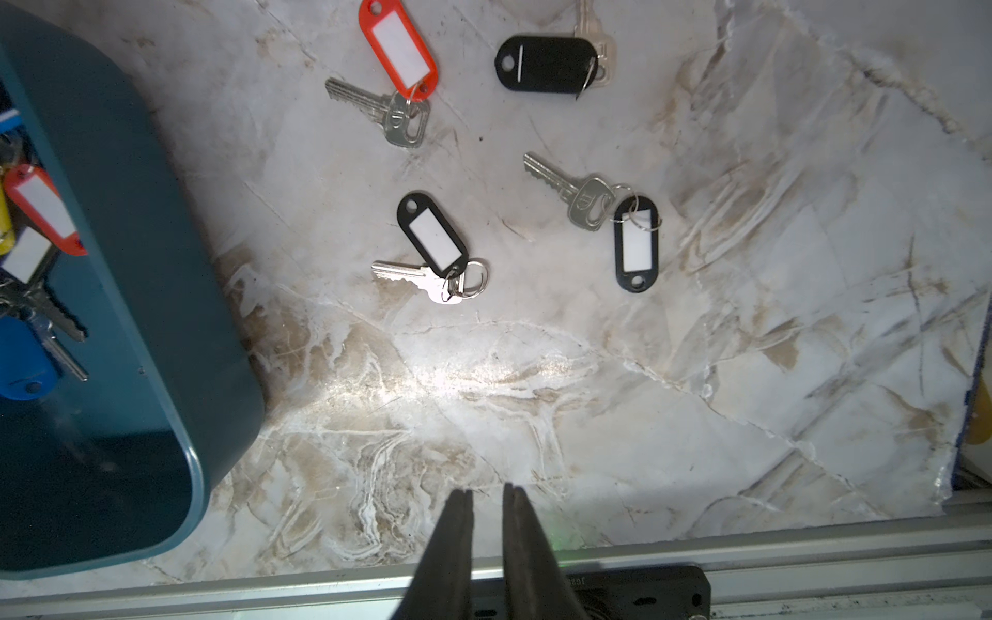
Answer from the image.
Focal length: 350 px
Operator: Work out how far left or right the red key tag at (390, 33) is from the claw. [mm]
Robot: left: 49 mm
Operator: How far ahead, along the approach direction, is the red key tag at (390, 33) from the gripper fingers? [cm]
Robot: 14.1 cm
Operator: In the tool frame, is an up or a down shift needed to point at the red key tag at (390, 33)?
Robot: up
